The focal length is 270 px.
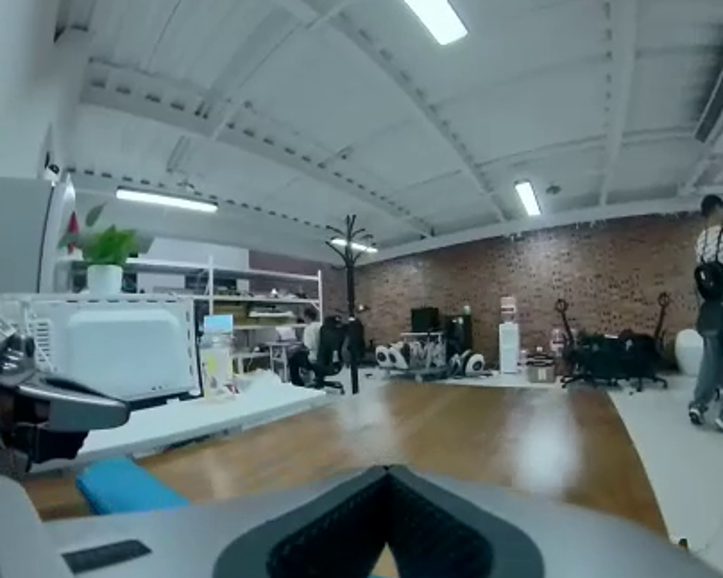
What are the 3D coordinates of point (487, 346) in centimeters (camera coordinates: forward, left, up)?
(417.5, -213.0, -93.8)

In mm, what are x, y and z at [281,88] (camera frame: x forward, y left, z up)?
(1944, 657, 1622)

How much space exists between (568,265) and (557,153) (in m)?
1.813

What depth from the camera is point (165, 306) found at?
0.572 metres

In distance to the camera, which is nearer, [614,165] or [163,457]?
[163,457]

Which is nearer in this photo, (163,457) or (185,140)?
(163,457)

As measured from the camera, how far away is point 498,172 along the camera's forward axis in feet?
10.209

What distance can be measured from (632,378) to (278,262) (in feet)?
18.225

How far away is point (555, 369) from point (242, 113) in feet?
14.913

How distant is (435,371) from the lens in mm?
3748

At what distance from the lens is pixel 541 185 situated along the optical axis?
10.732ft

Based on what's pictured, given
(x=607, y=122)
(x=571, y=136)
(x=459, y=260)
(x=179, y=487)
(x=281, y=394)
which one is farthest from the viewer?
(x=459, y=260)

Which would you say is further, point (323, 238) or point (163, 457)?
point (323, 238)

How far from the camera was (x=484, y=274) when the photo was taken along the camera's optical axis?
438.1cm

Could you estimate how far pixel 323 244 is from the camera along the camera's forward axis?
502.6cm

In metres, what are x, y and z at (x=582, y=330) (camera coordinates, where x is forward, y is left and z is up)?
(3.246, -3.297, -0.529)

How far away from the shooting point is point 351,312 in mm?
1880

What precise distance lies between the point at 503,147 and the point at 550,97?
821 mm

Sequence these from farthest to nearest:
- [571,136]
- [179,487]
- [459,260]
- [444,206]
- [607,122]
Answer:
[459,260]
[444,206]
[571,136]
[607,122]
[179,487]

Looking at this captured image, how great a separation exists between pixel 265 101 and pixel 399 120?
1.196 metres

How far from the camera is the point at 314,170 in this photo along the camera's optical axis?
9.874ft

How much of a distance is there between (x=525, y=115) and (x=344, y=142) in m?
1.786

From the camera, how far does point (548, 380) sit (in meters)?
2.854
